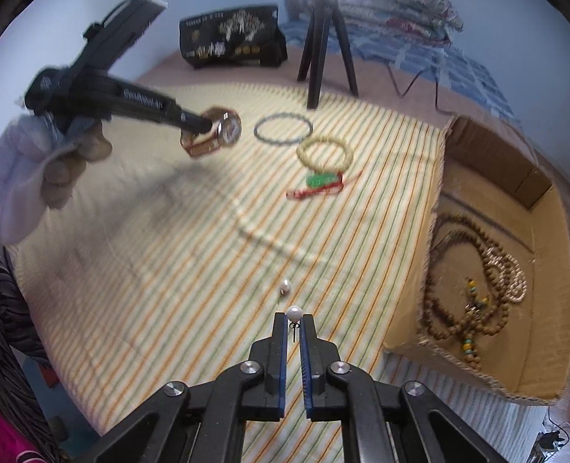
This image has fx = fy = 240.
- What's the distance to point (462, 260) from the camera position in centimeters?
- 17.1 centimetres
- Find the distance between point (409, 373) and the camera. (Unit: centimeters)
- 13.4 centimetres
- Figure out whether point (131, 223) or point (246, 154) is nearer the camera.
- Point (131, 223)
- quick check: point (210, 346) or point (343, 96) closer to cam?
- Point (210, 346)
- Please report the distance between the lens and point (302, 458). (Unit: centimeters)
- 10.7 centimetres
- Distance, point (343, 96) to point (409, 373) in centimeters?
- 37.0 centimetres
